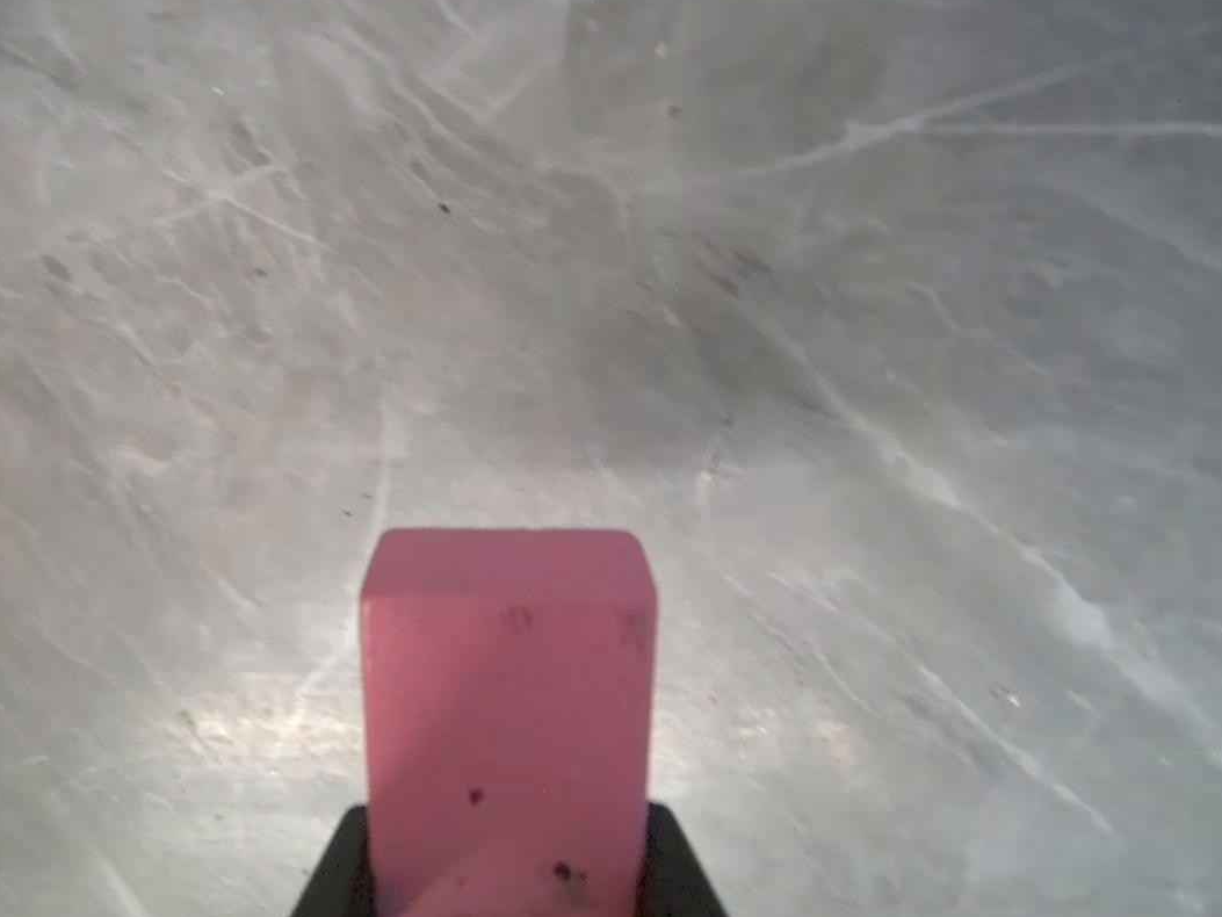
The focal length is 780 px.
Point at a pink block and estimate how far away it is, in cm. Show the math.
Position in the image: (506, 621)
Opposite edges: (369, 813), (644, 818)
Span in pixels = sqrt((644 - 369)^2 + (818 - 813)^2) = 275 px
Physical span ≈ 2.8 cm
Distance = focal length * physical span / span in pixels = 780 * 2.8 / 275 = 7.9 cm
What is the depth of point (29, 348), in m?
0.176
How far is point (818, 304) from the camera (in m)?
0.160
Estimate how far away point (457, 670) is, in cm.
7.5
